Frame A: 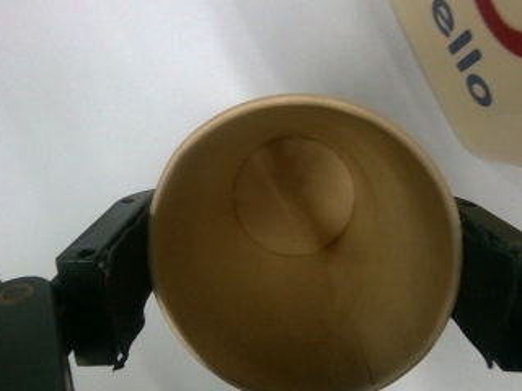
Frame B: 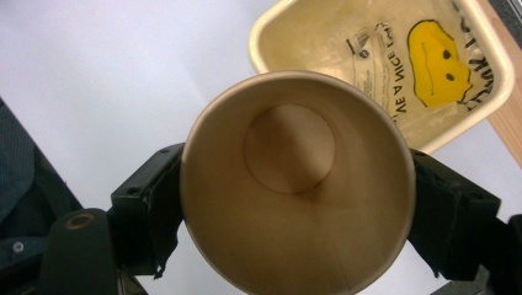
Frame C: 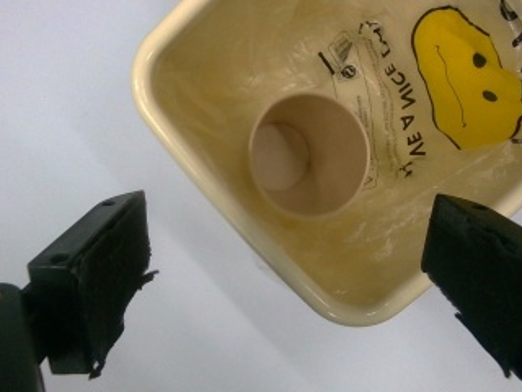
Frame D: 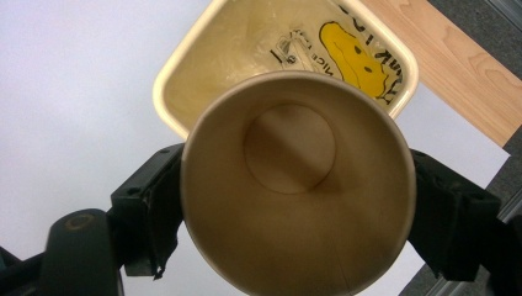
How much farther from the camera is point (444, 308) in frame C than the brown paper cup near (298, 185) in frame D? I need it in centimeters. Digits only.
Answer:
14.5
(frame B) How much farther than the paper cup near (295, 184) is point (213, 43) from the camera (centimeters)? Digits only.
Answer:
17.9
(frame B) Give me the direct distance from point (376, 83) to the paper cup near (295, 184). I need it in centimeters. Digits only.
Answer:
22.8
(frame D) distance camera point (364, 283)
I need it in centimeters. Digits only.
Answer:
7.9
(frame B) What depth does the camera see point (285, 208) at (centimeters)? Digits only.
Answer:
14.7
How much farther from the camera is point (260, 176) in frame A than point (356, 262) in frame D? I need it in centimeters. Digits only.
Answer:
7.7
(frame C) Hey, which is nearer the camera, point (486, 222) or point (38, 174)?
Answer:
point (486, 222)
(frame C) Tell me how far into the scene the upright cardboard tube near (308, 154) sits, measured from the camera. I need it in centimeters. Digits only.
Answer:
28.3
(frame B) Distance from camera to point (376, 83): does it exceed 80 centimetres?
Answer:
no
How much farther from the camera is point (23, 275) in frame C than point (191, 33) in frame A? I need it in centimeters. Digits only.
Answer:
9.1
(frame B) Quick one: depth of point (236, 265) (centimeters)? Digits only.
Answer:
8.6
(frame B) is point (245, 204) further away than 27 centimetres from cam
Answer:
no
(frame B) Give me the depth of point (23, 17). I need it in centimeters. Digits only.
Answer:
34.5
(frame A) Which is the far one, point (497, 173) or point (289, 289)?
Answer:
point (497, 173)
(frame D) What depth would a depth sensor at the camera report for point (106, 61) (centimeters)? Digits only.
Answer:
33.2
